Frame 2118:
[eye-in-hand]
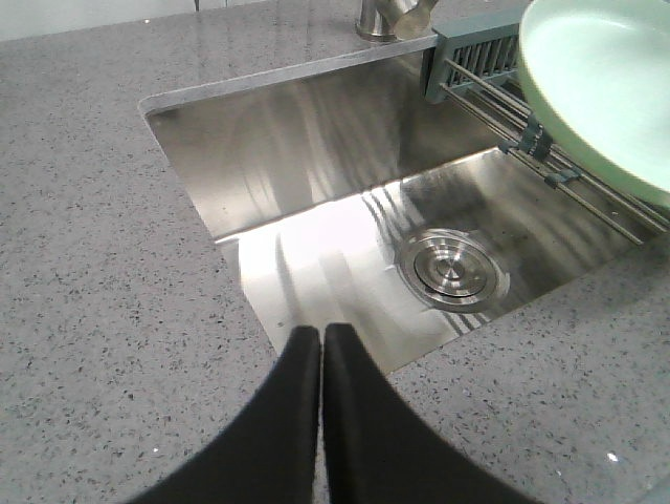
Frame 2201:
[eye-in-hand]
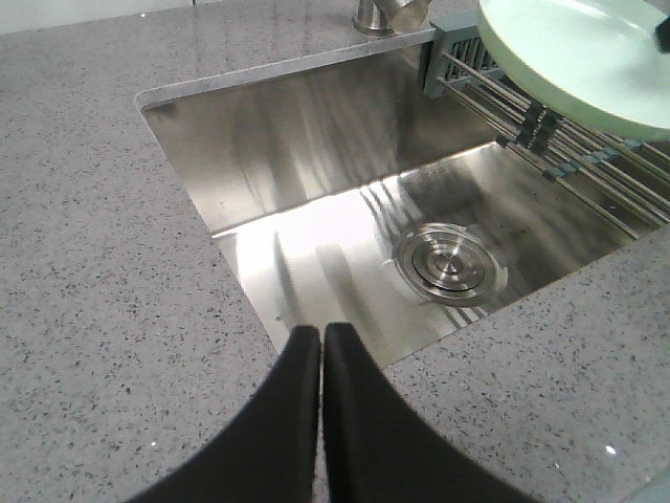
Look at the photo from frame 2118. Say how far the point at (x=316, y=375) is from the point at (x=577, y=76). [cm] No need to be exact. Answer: 33 centimeters
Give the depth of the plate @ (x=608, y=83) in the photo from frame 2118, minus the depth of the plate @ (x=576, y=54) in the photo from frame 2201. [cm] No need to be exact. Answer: -6 centimeters
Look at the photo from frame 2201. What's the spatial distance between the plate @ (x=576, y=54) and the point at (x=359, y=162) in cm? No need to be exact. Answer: 36 centimeters
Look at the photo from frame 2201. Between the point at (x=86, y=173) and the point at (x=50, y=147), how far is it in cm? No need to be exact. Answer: 5 centimeters
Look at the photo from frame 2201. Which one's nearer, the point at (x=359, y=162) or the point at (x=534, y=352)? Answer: the point at (x=534, y=352)
